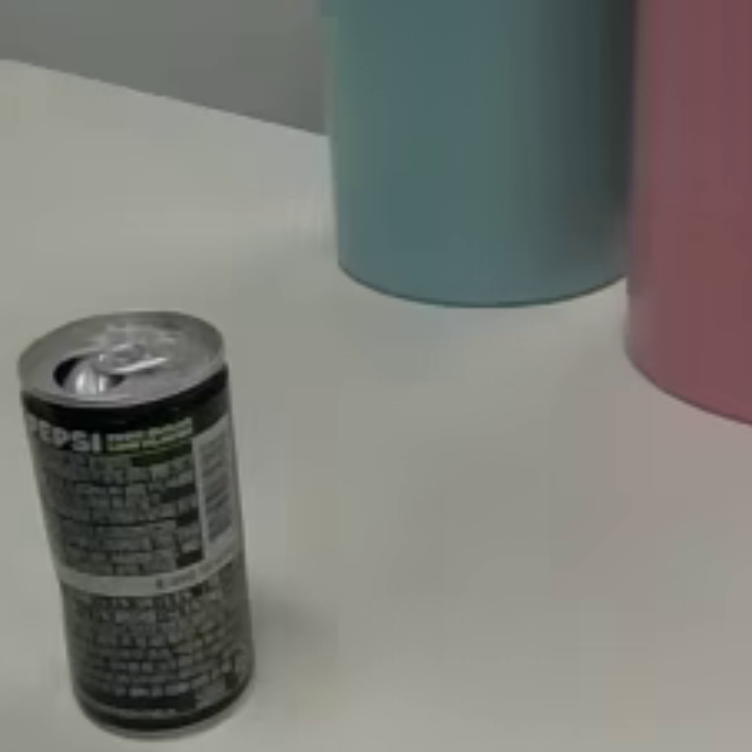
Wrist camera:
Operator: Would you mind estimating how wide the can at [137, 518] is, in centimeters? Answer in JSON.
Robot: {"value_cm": 4.9}
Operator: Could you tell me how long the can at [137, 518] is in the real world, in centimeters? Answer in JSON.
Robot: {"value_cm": 11.3}
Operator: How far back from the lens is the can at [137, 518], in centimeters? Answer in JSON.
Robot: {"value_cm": 31.8}
